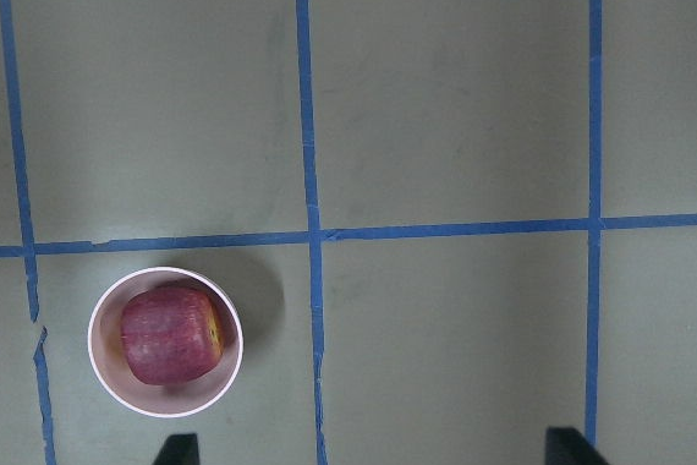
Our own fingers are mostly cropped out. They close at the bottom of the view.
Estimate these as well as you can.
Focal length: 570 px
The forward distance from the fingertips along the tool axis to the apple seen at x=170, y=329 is 0.258m.
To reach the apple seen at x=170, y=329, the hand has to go left.
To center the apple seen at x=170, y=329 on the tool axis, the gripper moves 0.130m to the left and 0.037m down.
